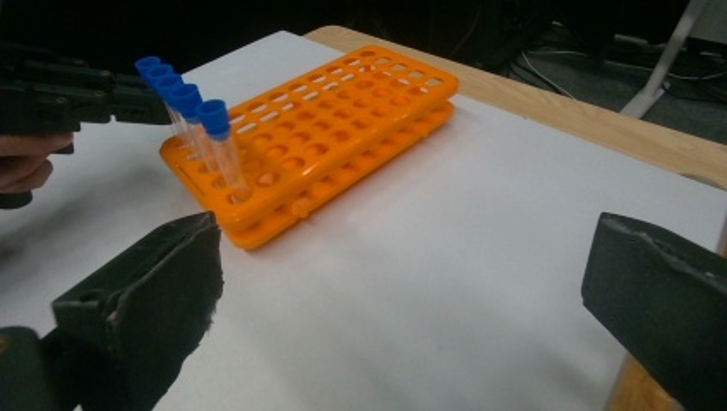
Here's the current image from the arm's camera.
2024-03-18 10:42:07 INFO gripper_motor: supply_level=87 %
Given 47 centimeters, is the spot at (222, 117) nearer the camera than that? Answer: Yes.
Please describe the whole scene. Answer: An orange rack sits on a white surface with a few blue-capped clear tubes standing at one end, and most of its holes are empty. A black device and part of a hand are at the left, next to the tubes. Two dark gripper fingers frame the view from the lower left and right.
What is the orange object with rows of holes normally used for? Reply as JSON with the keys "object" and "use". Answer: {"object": "tube rack", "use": "holding test tubes upright"}
What is the depth value of the spot at (652, 298)? No need to be exact. Answer: 7 centimeters.
Tell me how far into the scene the spot at (249, 221) sits, measured from the camera. No need to be exact. Answer: 25 centimeters.
What is the distance between the camera and the rack @ (343, 120)? No need to be exact. Answer: 30 centimeters.
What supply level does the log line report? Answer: 87 %
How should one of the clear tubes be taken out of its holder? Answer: Grip it gently near the top and lift it straight up so it doesn't catch on the hole.
